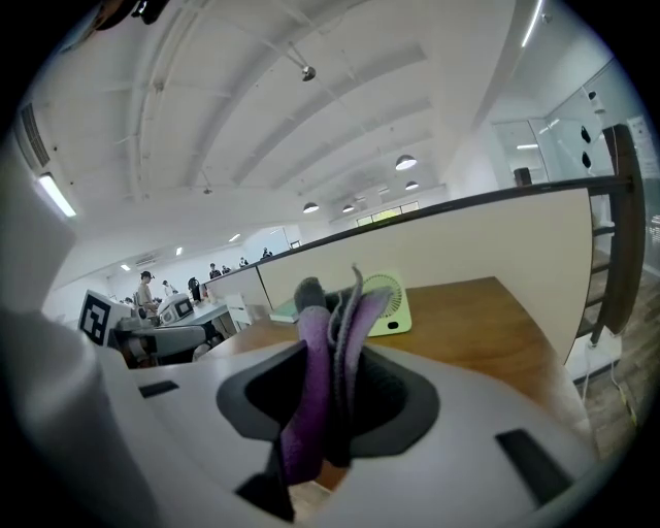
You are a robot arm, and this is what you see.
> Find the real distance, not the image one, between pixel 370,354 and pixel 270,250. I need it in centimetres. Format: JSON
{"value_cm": 564.1}
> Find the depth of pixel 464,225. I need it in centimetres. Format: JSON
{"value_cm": 41.7}
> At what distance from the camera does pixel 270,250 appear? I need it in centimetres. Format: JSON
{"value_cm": 524.9}
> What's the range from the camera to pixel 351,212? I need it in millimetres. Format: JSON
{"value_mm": 5825}
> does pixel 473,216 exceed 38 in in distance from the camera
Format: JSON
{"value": false}
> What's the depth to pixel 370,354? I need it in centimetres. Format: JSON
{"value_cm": 8.1}
